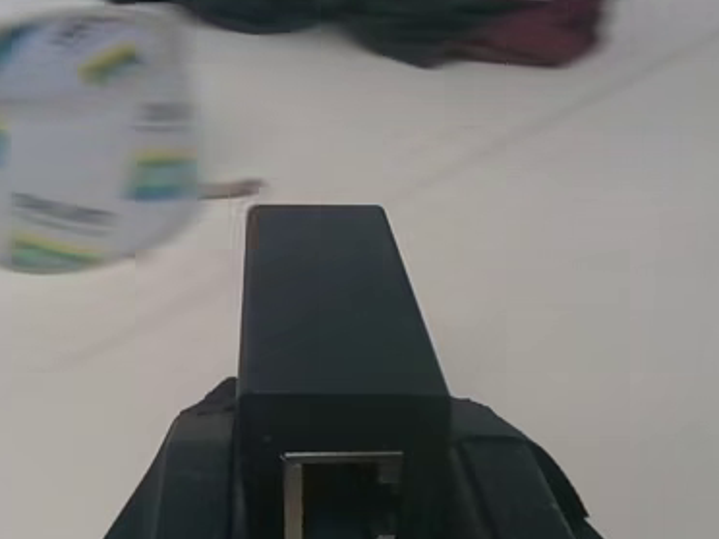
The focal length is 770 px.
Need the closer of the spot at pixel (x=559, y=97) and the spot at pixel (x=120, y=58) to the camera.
spot at pixel (x=120, y=58)
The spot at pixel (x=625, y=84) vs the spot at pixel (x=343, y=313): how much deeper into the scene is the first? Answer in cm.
29.3
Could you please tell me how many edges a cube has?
Twelve edges
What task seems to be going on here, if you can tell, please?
Unclear; perhaps a gripper moving over a surface
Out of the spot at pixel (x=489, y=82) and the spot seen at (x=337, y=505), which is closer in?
spot seen at (x=337, y=505)
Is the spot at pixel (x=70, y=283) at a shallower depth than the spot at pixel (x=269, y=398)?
no
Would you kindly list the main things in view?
Black gripper, round printed object, dark crumpled-looking item, white surface
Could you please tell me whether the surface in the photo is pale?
Yes, it is.
